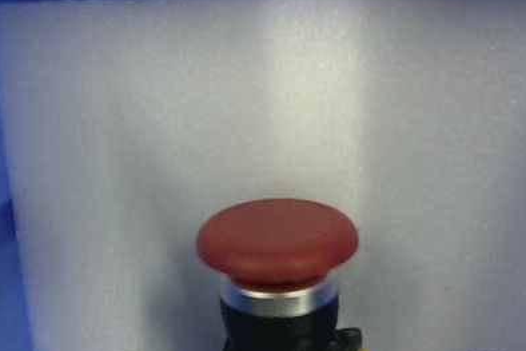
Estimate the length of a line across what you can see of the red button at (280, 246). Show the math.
Real size: about 4.0 cm
Edge pixels: (196, 246), (357, 246)
Size in pixels = 357 - 196 = 161 px
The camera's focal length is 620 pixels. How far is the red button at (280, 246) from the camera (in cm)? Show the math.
Distance from the camera = focal length * real size / size in pixels = 620 * 4.0 / 161 = 15.4 cm
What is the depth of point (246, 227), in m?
0.156
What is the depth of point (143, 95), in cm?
16.9
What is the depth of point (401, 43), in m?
0.164
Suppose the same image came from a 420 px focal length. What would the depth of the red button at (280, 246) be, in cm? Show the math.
Distance from the camera = focal length * real size / size in pixels = 420 * 4.0 / 161 = 10.4 cm
